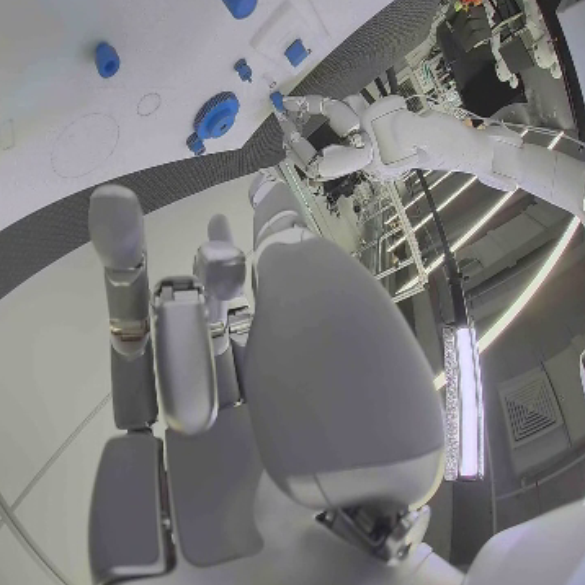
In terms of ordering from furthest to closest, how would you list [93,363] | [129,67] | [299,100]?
[93,363] > [299,100] > [129,67]

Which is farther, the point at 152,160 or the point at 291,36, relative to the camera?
the point at 152,160

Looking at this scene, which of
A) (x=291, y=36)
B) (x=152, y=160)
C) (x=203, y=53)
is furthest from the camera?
(x=152, y=160)

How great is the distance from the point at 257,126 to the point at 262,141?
96 millimetres

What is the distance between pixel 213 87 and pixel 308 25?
0.122 metres

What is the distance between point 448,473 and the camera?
41.7 cm

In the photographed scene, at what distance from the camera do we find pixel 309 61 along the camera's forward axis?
0.250 metres

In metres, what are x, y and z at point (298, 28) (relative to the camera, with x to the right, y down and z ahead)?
(0.010, -0.226, 0.169)

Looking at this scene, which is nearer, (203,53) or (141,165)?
(203,53)

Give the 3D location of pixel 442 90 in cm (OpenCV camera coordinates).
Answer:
(200.3, -203.9, 201.2)

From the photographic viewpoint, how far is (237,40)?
14.4 cm

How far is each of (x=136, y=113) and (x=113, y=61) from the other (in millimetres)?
90

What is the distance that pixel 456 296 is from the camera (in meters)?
0.608

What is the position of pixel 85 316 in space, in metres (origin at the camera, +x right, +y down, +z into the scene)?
(-0.938, 0.110, 0.736)

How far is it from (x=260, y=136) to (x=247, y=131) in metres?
0.081

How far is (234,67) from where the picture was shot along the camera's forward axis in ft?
0.583

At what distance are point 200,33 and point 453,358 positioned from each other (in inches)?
30.18

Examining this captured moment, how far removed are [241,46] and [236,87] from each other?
0.202ft

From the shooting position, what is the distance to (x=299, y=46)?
0.185 metres

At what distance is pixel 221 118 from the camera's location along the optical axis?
221mm

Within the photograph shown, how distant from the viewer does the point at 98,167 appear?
0.499 ft

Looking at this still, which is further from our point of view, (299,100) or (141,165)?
(299,100)

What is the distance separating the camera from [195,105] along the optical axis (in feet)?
0.625
